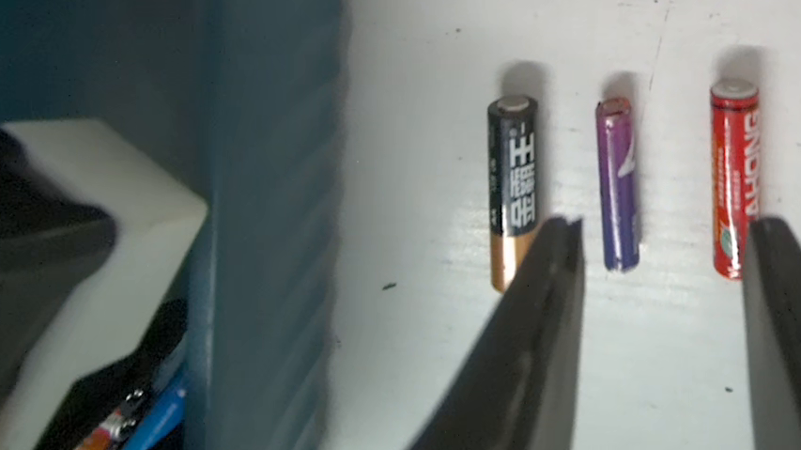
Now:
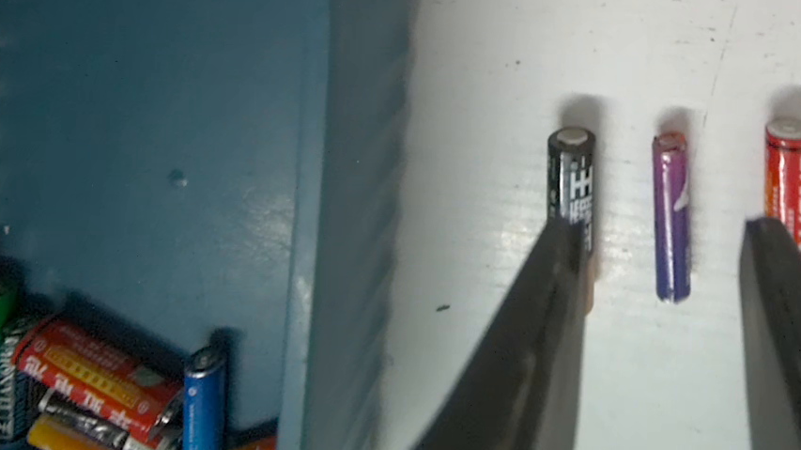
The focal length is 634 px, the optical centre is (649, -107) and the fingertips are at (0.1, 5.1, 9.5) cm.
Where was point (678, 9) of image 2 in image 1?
out of view
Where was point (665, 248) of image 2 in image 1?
[610, 216]
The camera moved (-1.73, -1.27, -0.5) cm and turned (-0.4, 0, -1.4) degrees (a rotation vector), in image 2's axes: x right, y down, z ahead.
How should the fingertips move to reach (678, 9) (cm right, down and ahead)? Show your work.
In image 1: out of view, so can't triangulate
Depth by eye ≈ 18.3 cm
Right of the camera ≈ 0.8 cm
Down from the camera ≈ 3.1 cm
From the fingertips = (right, down, depth) − fingertips = (0.8, 3.1, 18.3) − (0.1, 5.1, 9.5) = (0.7, -2.0, 8.8) cm
Between the fingers? no
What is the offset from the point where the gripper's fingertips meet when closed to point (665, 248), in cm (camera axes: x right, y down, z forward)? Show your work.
In image 1: (610, 216)
Lens distortion: small
With the camera's turn undone = (610, 216) rotated by (0.4, 0, 1.4) degrees = (602, 209)
Shift in x = 602 − 665 = -63 px
Pixels from centre = 602 − 649 = -47 px
Depth = (focal length × move right − pixels from centre × move ahead) / shift = (634 × (-1.73) − (-47) × (-0.5)) / (-63) = (-1096.82 − 23.5) / (-63) = -1120.32 / (-63) = 17.8 cm
Right of the camera ≈ 0.5 cm
Down from the camera ≈ 9.3 cm
From the fingertips = (right, down, depth) − fingertips = (0.5, 9.3, 17.8) − (0.1, 5.1, 9.5) = (0.4, 4.2, 8.3) cm
Between the fingers? no
